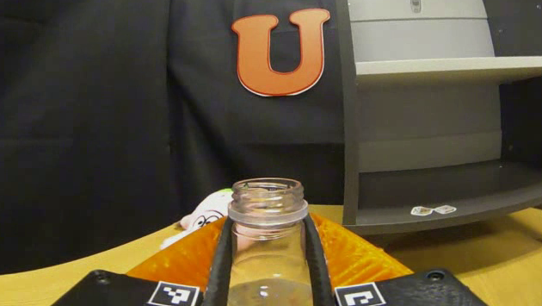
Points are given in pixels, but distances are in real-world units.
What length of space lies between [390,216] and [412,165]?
0.243 meters

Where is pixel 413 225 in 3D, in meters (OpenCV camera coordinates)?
(0.166, 0.108, 0.292)

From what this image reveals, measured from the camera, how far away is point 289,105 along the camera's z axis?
0.740 meters

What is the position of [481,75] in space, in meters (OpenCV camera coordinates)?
(0.274, -0.096, 0.268)

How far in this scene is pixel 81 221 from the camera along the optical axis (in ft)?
2.200

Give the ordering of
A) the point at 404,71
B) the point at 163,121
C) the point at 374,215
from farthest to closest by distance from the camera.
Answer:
the point at 163,121 → the point at 374,215 → the point at 404,71

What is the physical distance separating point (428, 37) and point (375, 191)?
1.192 ft

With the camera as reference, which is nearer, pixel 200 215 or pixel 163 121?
pixel 200 215

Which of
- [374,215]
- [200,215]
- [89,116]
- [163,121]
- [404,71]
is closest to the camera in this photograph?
[404,71]

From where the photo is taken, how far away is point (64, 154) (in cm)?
61.7

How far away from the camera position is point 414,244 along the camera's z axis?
0.437 m

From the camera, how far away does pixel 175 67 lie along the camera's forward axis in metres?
0.800

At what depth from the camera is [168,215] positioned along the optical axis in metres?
0.860

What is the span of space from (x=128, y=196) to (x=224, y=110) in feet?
1.407

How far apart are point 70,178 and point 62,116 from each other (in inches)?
7.87

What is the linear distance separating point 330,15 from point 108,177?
835mm

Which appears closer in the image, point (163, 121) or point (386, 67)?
point (386, 67)

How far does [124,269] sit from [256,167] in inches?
20.41

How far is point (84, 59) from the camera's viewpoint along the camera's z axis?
0.600m

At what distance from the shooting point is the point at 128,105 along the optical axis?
72.2 cm

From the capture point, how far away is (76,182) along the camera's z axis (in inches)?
25.68

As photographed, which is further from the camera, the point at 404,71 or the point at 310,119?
the point at 310,119

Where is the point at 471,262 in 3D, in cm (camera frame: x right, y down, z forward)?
(31.9, 23.3, 33.6)
